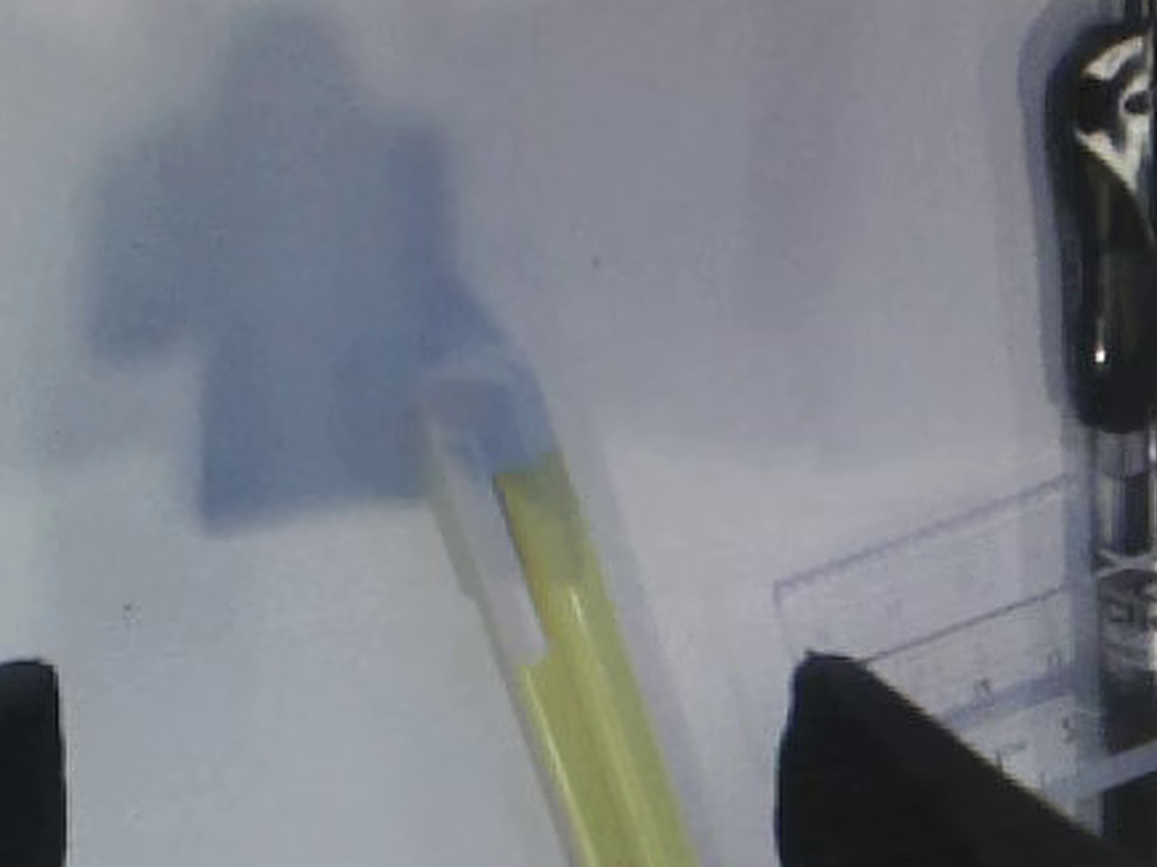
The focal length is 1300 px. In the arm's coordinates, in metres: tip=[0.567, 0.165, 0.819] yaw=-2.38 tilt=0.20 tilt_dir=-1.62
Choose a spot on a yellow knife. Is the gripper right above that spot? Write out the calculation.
Yellow knife: at (597, 735)
Spot straight below the gripper: (371, 587)
Offset right in the image ≈ 0.027 m
Offset up in the image ≈ -0.018 m
Image right, in the arm's axes = (cos(yaw), sin(yaw)) = (cos(-2.38), sin(-2.38)) = (-0.724, -0.690)
Image up, in the arm's axes = (-sin(yaw), cos(yaw)) = (0.690, -0.724)
Move = offset right × image right + offset up × image up = 0.027 × (-0.724, -0.690) + (-0.018) × (0.690, -0.724) = (-0.032, -0.006) m
Goal = tip + move = (0.567, 0.165) + (-0.032, -0.006) = (0.535, 0.159) m
Length of the move = √((-0.032)² + (-0.006)²) = 0.033 m
Lined up (within 0.02 m)? 0.033 ≥ 0.02, so no
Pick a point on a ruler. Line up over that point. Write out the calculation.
Ruler: at (1012, 636)
Spot straight below the gripper: (371, 587)
Offset right in the image ≈ 0.085 m
Offset up in the image ≈ -0.011 m
Image right, in the arm's axes = (cos(yaw), sin(yaw)) = (cos(-2.38), sin(-2.38)) = (-0.724, -0.690)
Image up, in the arm's axes = (-sin(yaw), cos(yaw)) = (0.690, -0.724)
Move = offset right × image right + offset up × image up = 0.085 × (-0.724, -0.690) + (-0.011) × (0.690, -0.724) = (-0.069, -0.051) m
Goal = tip + move = (0.567, 0.165) + (-0.069, -0.051) = (0.498, 0.114) m
Length of the move = √((-0.069)² + (-0.051)²) = 0.086 m
Lined up to begin with (within 0.02 m)? 0.086 ≥ 0.02, so no
